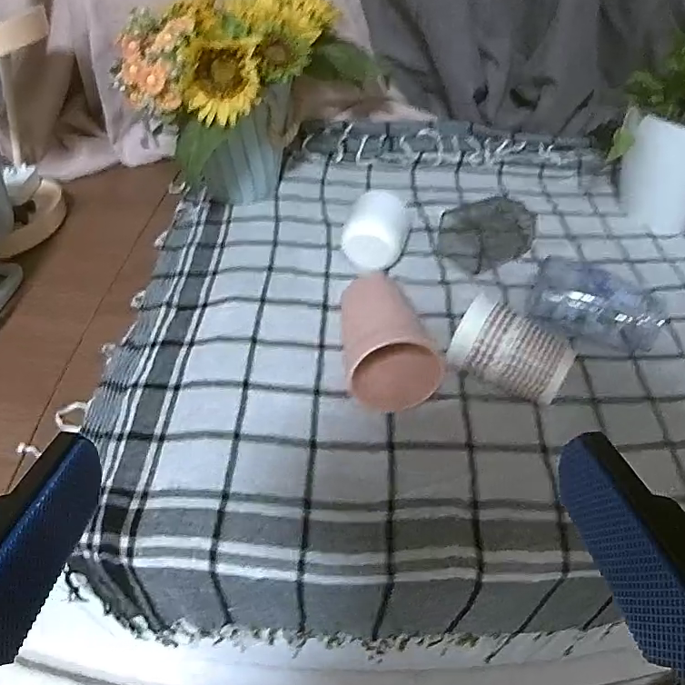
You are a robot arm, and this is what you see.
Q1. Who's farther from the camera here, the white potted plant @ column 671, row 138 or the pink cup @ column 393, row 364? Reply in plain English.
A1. Of the white potted plant @ column 671, row 138 and the pink cup @ column 393, row 364, the one with the larger depth is the white potted plant.

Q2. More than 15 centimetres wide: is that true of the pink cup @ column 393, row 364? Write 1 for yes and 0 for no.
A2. 0

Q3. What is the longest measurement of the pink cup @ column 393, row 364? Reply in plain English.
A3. Along its longest axis, the pink cup @ column 393, row 364 measures 11.3 centimetres.

